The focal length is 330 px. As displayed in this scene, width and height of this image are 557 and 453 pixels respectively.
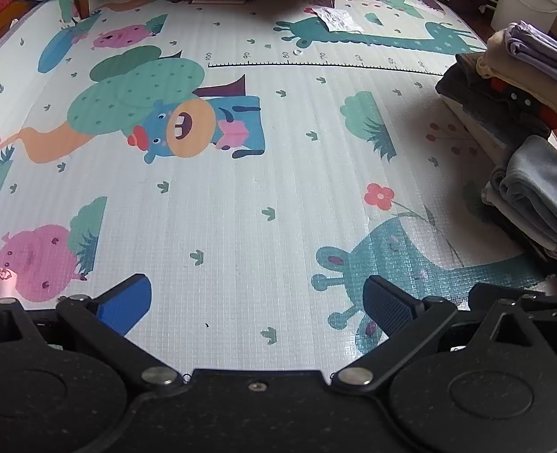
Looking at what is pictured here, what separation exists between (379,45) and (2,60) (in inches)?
41.41

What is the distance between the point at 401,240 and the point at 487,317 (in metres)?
0.464

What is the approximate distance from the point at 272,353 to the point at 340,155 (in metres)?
0.372

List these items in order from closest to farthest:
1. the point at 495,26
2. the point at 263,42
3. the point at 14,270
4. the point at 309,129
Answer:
the point at 14,270 → the point at 309,129 → the point at 263,42 → the point at 495,26

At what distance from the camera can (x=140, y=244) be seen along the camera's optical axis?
489mm

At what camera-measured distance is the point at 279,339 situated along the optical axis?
1.429 feet

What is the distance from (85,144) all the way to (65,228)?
20.0 centimetres

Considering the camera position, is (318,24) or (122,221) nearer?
(122,221)

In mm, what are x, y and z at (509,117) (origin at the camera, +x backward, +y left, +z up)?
(-528, -477, 210)

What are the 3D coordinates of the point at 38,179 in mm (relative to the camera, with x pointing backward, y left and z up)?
(-537, 486, 87)

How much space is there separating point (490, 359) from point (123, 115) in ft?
2.420

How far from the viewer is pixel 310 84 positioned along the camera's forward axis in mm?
706

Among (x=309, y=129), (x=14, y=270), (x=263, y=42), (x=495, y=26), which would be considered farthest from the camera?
(x=495, y=26)

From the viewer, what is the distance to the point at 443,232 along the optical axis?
53.7cm

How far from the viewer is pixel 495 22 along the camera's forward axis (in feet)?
3.509

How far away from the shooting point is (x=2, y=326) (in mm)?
70

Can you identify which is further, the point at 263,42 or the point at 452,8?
the point at 452,8

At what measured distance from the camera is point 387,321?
12.0 cm

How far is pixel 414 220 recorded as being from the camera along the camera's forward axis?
54.5cm

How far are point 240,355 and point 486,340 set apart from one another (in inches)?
15.41

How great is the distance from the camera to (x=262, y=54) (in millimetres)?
761

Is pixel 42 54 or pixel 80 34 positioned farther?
pixel 80 34

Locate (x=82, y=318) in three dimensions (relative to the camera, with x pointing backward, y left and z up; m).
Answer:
(-0.080, 0.055, -0.027)
